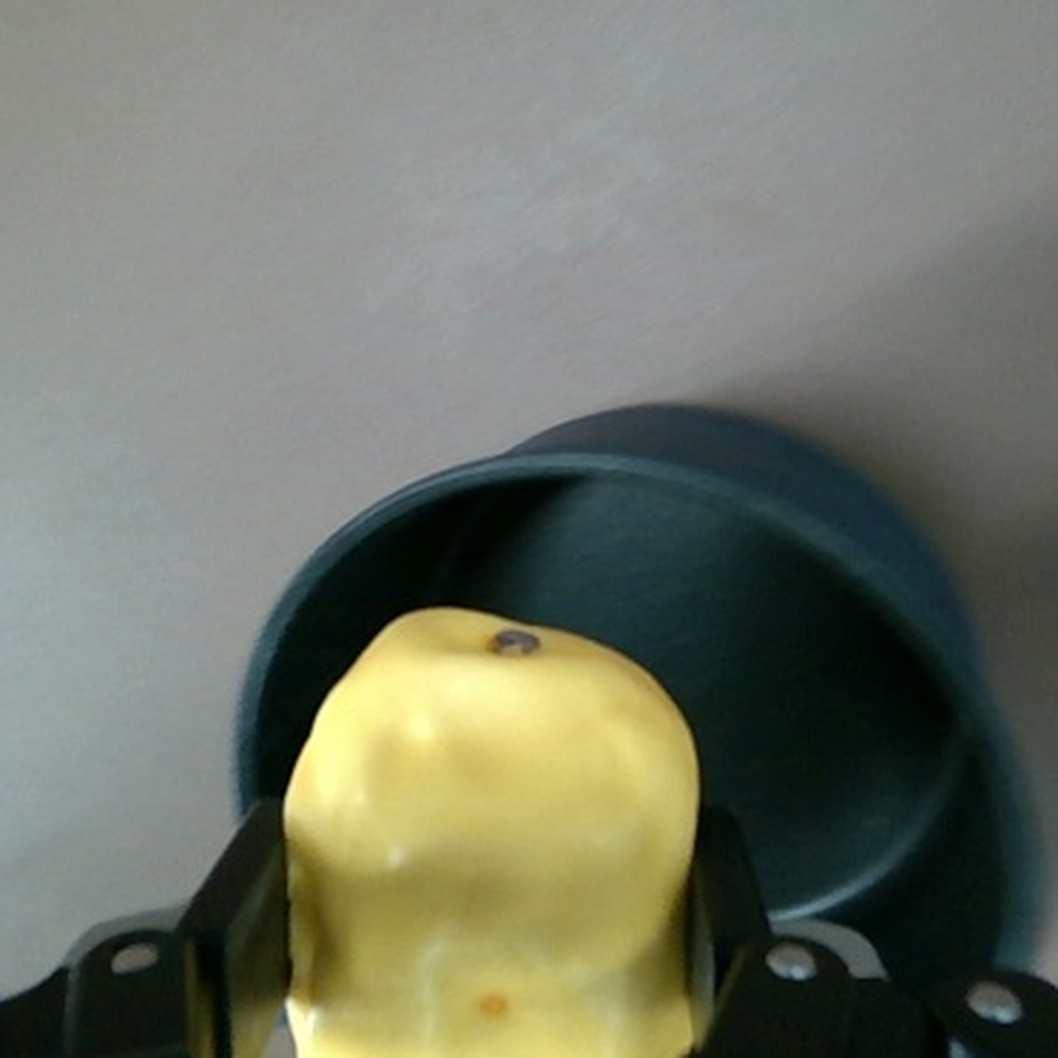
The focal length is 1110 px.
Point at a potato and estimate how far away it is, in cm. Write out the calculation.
Location: (482, 868)
Opposite edges: (289, 878), (690, 869)
Span in pixels = √((690 - 289)² + (878 - 869)²) = 401 px
True span ≈ 5.1 cm
Depth = focal length · true span / span in pixels = 1110 · 5.1 / 401 = 14.1 cm
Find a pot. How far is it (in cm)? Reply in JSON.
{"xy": [794, 655], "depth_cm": 28.8}
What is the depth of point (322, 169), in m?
0.299
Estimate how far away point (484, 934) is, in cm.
13.5
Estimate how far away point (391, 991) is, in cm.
13.6
